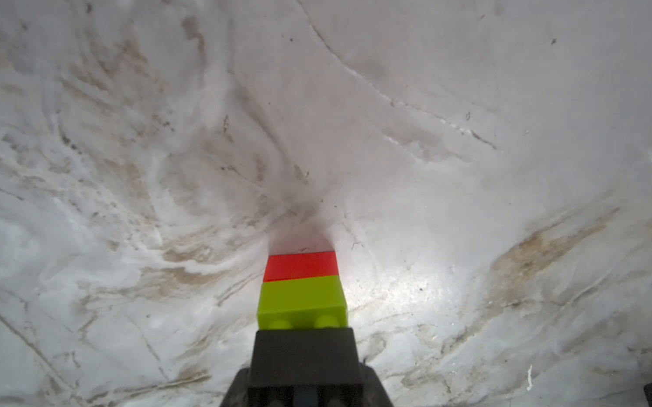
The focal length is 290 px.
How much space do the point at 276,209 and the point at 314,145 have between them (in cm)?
3.1

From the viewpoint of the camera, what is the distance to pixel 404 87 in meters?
0.118

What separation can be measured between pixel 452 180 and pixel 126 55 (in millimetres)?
138

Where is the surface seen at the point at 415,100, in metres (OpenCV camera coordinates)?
(0.034, -0.037, 0.120)

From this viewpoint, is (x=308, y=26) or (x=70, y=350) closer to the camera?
(x=308, y=26)

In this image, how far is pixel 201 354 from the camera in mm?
154

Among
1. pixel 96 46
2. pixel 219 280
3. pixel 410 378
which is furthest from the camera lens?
pixel 410 378

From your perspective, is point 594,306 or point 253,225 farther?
point 594,306

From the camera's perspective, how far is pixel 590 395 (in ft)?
0.569

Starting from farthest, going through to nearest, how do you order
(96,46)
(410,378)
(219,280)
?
(410,378) → (219,280) → (96,46)

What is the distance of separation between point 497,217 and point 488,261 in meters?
0.021

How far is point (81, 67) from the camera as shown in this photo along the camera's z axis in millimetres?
109

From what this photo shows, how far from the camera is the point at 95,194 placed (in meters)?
0.124

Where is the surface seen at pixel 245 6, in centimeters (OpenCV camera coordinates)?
(-2.9, -6.6, 10.7)

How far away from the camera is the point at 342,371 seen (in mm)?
83

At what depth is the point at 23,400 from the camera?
0.524ft

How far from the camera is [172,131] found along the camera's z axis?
118 millimetres

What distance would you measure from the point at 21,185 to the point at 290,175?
119 millimetres

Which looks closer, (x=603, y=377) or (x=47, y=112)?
(x=47, y=112)

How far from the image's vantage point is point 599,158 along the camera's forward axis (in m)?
0.130

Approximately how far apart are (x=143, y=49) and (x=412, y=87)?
10.3 cm

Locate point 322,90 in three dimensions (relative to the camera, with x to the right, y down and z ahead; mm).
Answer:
(-2, -41, 117)

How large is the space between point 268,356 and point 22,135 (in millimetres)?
132
